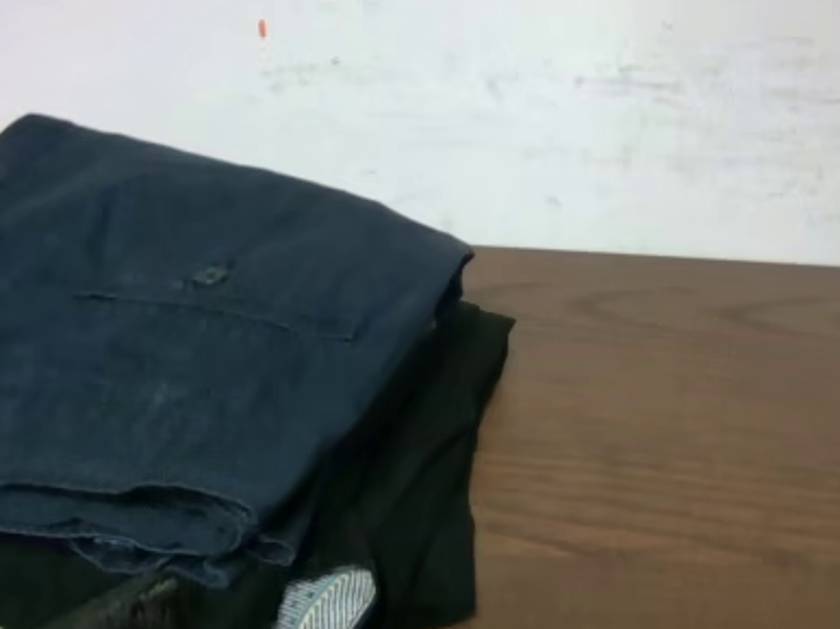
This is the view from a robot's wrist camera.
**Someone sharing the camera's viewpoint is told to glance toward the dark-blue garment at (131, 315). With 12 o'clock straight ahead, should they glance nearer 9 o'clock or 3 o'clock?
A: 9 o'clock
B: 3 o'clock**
A

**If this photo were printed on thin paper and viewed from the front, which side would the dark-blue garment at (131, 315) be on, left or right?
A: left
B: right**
A

